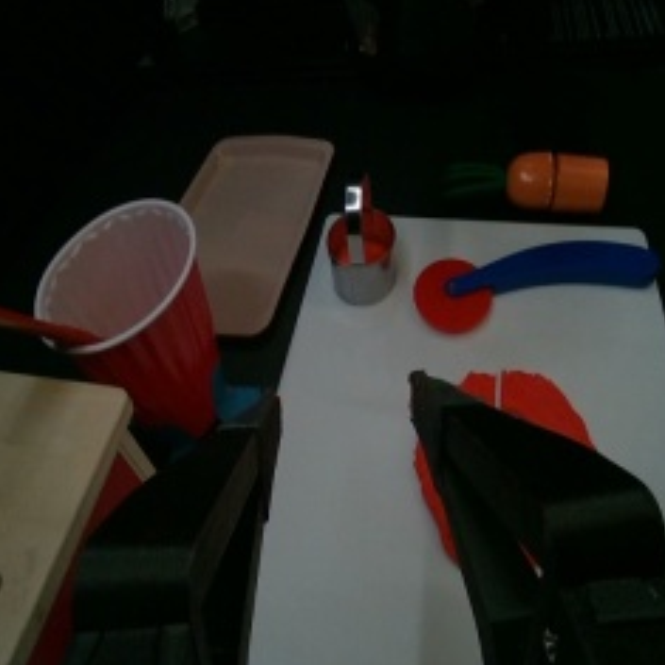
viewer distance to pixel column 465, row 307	30.2 centimeters
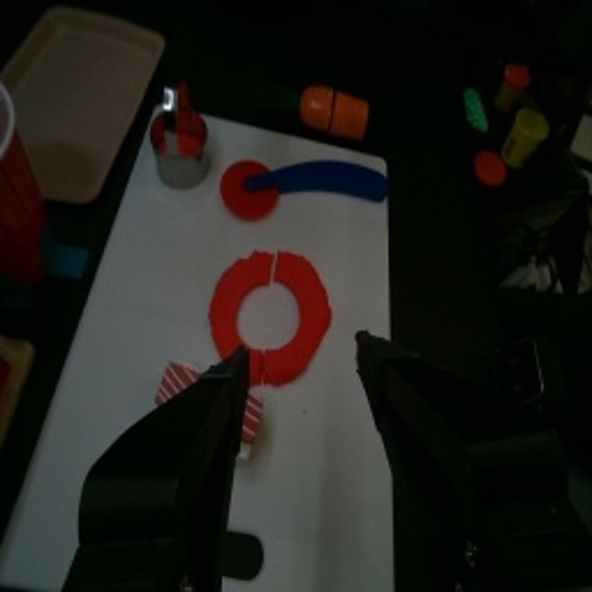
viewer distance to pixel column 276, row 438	26.4 centimeters
